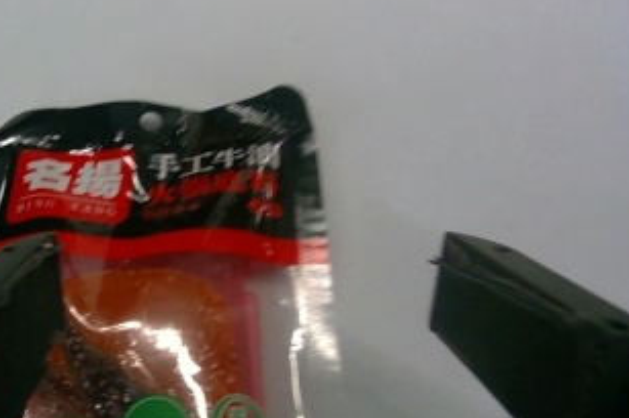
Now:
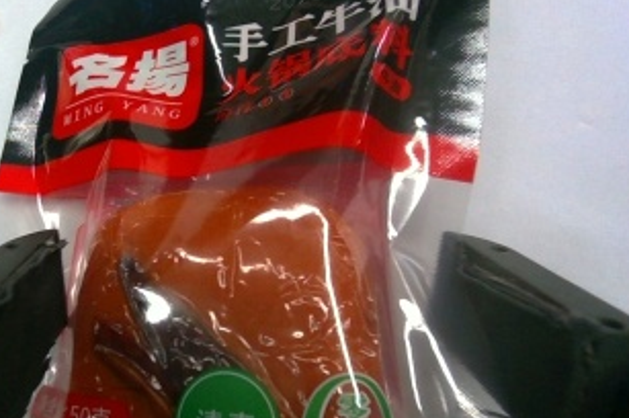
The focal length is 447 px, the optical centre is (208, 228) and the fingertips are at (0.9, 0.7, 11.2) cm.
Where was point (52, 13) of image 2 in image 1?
[10, 123]
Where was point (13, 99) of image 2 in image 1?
out of view
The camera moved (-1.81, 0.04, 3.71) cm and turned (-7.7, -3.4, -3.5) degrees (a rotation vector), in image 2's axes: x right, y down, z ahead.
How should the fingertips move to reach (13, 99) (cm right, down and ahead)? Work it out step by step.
In image 1: out of view, so can't triangulate
Depth by eye ≈ 12.8 cm
Right of the camera = (x - centre x) × depth / focal length = (13 - 208) × 12.8 / 447 = -5.6 cm
Down from the camera = (y - centre y) × depth / focal length = (99 - 228) × 12.8 / 447 = -3.7 cm
From the fingertips = (right, down, depth) - fingertips = (-5.6, -3.7, 12.8) - (0.9, 0.7, 11.2) = (-6.5, -4.4, 1.6) cm
Is that point where the fingertips would close? no
